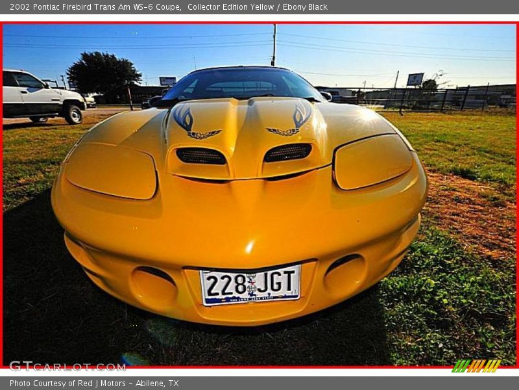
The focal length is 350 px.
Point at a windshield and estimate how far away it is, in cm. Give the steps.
Position in the image: (241, 84)
Edge pixels: (165, 95), (310, 84)
Apparent span = sqrt((310 - 165)^2 + (95 - 84)^2) = 145 px
Physical span ≈ 133.8 cm
Depth = focal length * physical span / apparent span = 350 * 133.8 / 145 = 323.0 cm
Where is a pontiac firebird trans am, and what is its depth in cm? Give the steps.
Position in the image: (239, 199)
Edge pixels: (54, 207), (425, 192)
Apparent span = sqrt((425 - 54)^2 + (207 - 192)^2) = 371 px
Physical span ≈ 183.1 cm
Depth = focal length * physical span / apparent span = 350 * 183.1 / 371 = 172.7 cm
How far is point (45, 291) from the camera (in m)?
2.479
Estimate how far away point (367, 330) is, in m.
2.161
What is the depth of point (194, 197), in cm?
166.6
